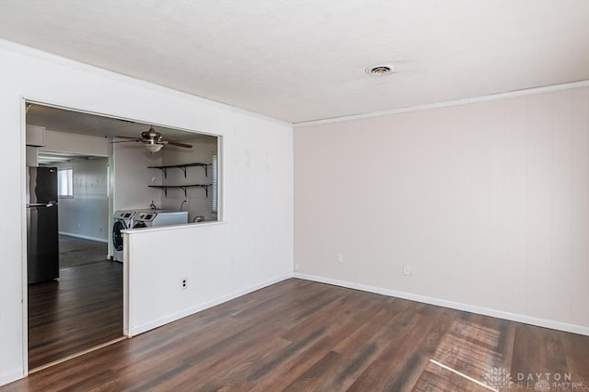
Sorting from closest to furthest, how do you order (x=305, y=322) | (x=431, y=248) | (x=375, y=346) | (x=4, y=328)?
(x=4, y=328)
(x=375, y=346)
(x=305, y=322)
(x=431, y=248)

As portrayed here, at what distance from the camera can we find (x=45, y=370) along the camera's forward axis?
2488 mm

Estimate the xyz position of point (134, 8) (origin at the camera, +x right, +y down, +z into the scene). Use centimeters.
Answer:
(-92, -108, 191)

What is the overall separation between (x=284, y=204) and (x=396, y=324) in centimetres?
238

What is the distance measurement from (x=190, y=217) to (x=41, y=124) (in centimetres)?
292

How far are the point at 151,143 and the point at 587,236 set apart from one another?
16.7ft

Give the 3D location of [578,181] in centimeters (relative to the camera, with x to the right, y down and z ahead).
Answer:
(271, -14, 316)

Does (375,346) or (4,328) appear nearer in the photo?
(4,328)

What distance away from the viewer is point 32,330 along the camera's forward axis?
3.21 metres

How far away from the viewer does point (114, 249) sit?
649 cm

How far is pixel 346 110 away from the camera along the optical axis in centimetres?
428

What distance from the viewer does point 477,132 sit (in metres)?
3.68

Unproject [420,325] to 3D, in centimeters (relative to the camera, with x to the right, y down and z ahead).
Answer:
(127, 130, 333)

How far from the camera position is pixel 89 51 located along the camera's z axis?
250 centimetres

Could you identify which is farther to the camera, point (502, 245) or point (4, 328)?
point (502, 245)

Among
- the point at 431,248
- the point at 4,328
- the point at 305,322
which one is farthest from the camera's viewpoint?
the point at 431,248

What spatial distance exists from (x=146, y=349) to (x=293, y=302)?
67.6 inches

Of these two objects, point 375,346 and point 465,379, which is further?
point 375,346

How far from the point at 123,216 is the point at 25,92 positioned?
4319 mm

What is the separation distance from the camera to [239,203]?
4.30 m

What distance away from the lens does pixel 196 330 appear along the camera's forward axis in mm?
3235

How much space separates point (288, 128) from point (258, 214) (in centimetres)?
145

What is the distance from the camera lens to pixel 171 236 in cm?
350
